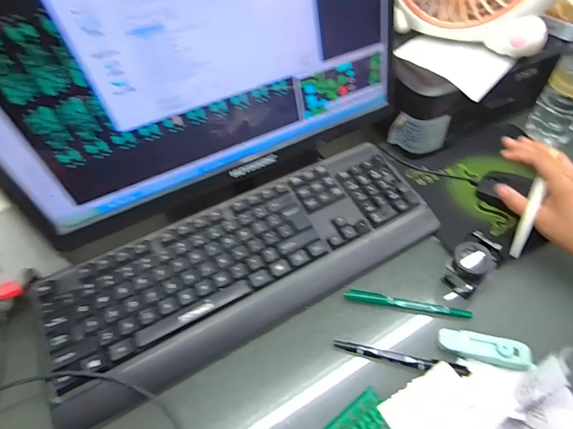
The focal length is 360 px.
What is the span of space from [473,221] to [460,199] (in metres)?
0.039

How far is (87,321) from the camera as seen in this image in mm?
391

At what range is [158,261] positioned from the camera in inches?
16.62

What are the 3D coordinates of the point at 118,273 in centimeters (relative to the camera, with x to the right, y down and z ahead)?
(-17.3, 6.1, 41.8)

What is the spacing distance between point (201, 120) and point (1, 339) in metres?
0.302

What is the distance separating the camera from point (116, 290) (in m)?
0.407

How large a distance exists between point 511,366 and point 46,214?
471mm

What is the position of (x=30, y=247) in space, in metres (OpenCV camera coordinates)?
(-0.260, 0.033, 0.420)

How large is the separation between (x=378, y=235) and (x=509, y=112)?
1.137 ft

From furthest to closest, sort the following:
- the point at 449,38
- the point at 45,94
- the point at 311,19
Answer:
1. the point at 449,38
2. the point at 311,19
3. the point at 45,94

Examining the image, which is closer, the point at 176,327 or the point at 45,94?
the point at 45,94

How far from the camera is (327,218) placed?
447 mm

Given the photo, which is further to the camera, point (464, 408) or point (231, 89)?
point (231, 89)

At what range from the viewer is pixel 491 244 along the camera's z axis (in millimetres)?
364

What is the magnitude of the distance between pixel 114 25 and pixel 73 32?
0.097 ft

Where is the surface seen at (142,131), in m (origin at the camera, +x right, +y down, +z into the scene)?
(-0.138, -0.083, 0.376)

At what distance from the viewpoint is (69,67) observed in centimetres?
31.9

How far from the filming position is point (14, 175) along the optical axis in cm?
35.5

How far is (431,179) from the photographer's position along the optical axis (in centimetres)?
50.2

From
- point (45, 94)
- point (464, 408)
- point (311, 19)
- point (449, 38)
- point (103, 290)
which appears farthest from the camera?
point (449, 38)

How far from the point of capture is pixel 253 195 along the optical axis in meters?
0.461

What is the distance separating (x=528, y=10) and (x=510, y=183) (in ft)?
0.721

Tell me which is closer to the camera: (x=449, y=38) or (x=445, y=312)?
(x=445, y=312)
